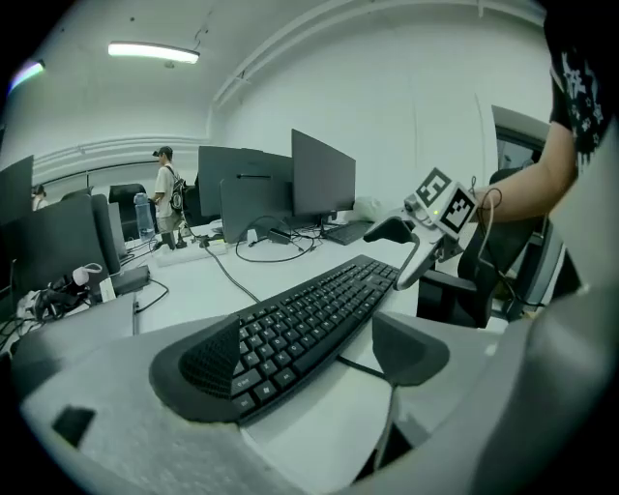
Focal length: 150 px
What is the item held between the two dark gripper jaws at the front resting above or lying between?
The black keyboard lies between the two dark gripper jaws.
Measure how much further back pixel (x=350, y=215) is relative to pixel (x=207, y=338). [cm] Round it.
100 cm.
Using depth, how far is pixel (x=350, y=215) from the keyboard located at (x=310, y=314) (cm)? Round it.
95 cm.
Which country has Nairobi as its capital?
Kenya
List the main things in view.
Keyboards, monitors, desks, cables, a water bottle, a chair, a hand-held gripper, people, ceiling lights
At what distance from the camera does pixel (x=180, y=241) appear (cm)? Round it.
41 cm.
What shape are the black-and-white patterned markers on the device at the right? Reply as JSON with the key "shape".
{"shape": "square"}
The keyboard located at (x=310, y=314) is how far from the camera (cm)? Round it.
21 cm.
